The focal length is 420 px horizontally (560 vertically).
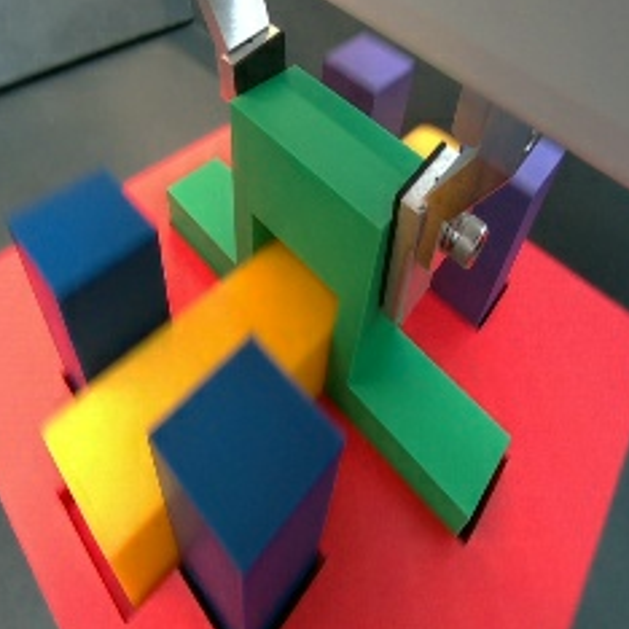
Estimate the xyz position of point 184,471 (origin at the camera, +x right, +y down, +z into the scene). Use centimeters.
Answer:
(-2.5, 2.3, 8.1)

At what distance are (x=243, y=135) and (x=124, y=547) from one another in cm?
9.2

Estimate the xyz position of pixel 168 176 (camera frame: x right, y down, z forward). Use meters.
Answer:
(-0.077, -0.054, 0.217)

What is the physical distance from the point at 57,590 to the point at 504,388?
162 mm

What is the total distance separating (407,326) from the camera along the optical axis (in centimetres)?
18.0

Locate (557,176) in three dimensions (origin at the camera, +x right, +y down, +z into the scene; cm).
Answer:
(15.5, -6.6, 26.9)

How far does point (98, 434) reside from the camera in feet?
0.368

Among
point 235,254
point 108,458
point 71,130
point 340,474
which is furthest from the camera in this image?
point 71,130

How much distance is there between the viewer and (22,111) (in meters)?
0.326

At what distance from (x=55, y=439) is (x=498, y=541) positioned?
136 millimetres

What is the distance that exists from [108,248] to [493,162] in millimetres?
96

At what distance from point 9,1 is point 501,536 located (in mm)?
450

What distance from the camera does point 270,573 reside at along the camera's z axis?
3.44 inches

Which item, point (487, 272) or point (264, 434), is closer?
point (264, 434)

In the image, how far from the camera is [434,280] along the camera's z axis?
190mm

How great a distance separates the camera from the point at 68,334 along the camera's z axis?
11.0cm

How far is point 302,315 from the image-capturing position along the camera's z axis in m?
0.142

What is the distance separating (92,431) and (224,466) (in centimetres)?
5.2

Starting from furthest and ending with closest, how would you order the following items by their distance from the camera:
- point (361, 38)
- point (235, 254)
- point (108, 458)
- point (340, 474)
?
point (361, 38), point (235, 254), point (340, 474), point (108, 458)

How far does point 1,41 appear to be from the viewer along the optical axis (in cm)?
33.5

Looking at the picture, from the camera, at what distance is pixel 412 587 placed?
128mm

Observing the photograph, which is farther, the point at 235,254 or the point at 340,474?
the point at 235,254
